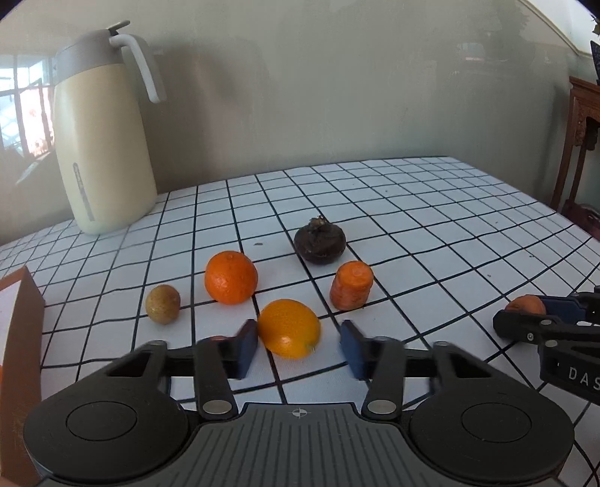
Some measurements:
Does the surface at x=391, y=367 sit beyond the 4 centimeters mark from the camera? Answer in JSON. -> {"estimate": true}
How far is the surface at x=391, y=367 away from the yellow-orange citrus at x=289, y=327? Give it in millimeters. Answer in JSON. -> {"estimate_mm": 69}
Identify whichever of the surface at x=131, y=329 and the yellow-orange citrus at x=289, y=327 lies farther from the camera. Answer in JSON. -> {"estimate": "surface at x=131, y=329"}
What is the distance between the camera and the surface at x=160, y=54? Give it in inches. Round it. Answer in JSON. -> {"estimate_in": 13}
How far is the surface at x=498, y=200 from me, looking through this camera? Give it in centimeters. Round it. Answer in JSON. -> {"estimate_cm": 35}
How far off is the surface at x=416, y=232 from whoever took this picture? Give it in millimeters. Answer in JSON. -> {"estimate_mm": 280}
